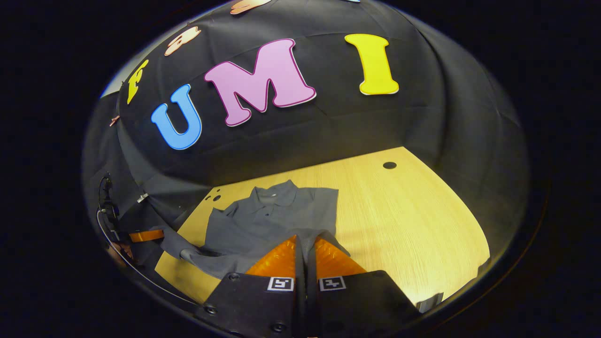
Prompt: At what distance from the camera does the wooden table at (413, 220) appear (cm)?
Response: 27.9 centimeters

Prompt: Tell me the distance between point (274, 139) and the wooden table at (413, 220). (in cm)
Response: 56.3 centimeters

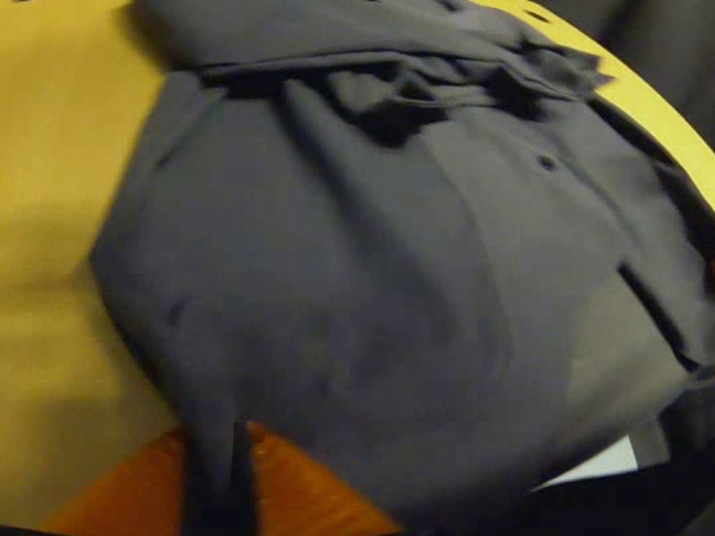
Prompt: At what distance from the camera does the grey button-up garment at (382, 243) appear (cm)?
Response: 19.5 centimeters

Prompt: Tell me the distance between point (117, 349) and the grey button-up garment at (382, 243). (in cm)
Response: 12.6 centimeters

